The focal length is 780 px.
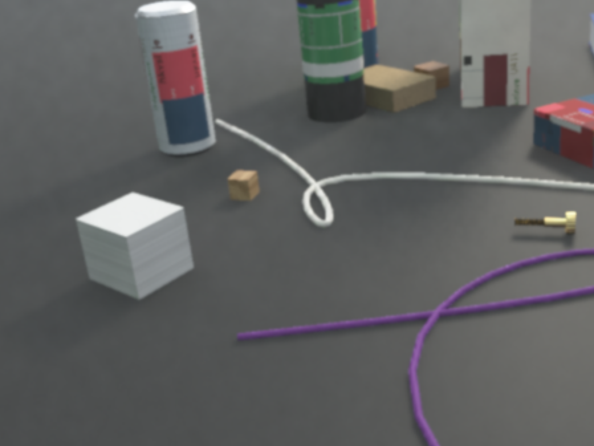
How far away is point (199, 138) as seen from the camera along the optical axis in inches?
28.24

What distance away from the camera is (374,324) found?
43.9cm

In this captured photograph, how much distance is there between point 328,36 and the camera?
735 millimetres

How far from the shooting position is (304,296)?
1.564ft

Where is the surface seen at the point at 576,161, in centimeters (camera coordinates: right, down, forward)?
(22.2, -4.9, 62.1)

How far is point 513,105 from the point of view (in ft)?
2.508

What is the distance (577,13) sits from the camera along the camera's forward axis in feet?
3.626

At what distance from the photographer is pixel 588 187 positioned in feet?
1.869

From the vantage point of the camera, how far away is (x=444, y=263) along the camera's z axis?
496mm

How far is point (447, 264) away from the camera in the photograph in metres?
0.494
